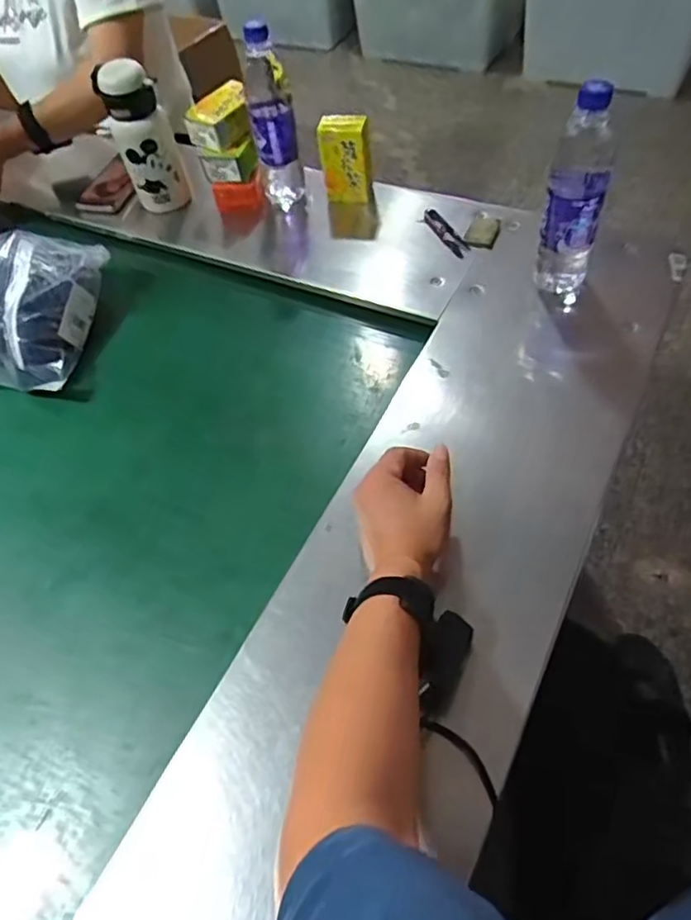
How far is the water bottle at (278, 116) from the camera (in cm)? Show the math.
Endpoints: (255, 19), (288, 211)
Physical span ≈ 27.5 cm
Apparent span = √((288 - 255)² + (211 - 19)²) = 195 px
Focal length ≈ 620 px
Depth = focal length · physical span / apparent span = 620 · 27.5 / 195 = 87.4 cm
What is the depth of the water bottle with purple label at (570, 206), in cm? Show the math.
Endpoints: (604, 80), (550, 295)
Physical span ≈ 25.0 cm
Apparent span = √((604 - 550)² + (295 - 80)²) = 222 px
Depth = focal length · physical span / apparent span = 620 · 25.0 / 222 = 69.8 cm
